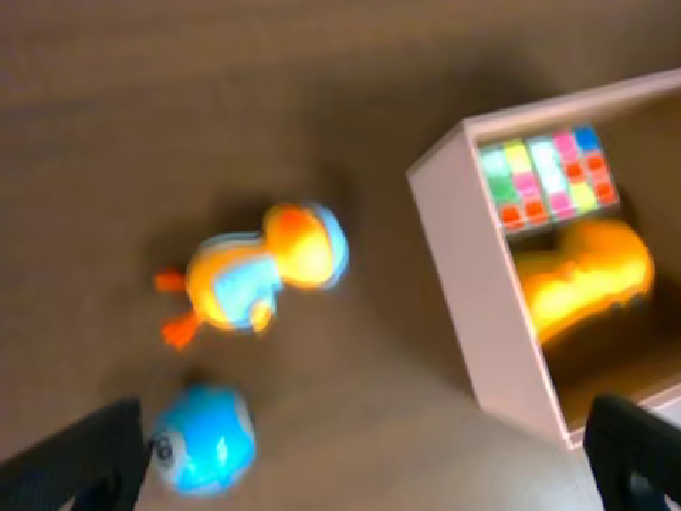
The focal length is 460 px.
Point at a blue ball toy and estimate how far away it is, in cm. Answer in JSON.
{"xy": [205, 446], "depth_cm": 25.0}
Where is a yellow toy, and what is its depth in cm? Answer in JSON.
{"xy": [586, 277], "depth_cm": 30.4}
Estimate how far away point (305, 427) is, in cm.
31.7
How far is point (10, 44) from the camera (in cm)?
30.4
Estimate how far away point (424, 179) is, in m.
0.33
